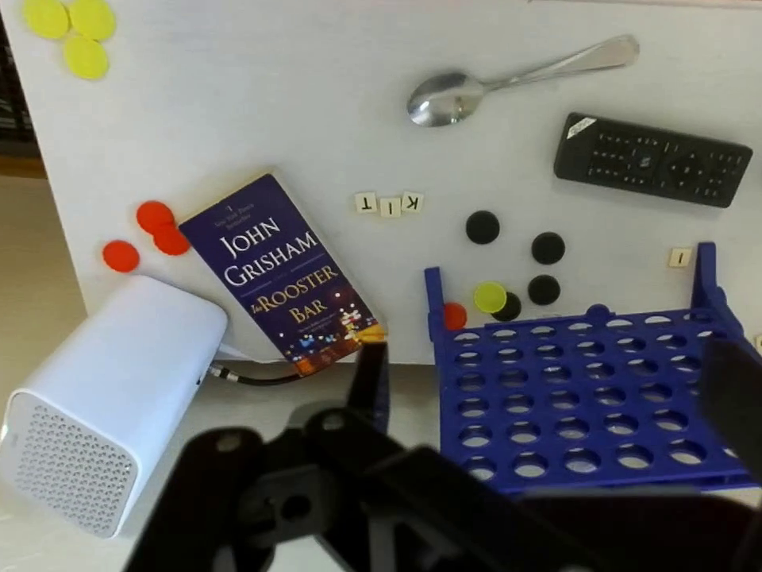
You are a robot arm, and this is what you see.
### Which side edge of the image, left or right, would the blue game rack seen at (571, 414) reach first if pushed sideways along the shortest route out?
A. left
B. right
B

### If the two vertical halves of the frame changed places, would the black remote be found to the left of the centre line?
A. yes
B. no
A

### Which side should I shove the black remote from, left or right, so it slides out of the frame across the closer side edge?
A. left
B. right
A

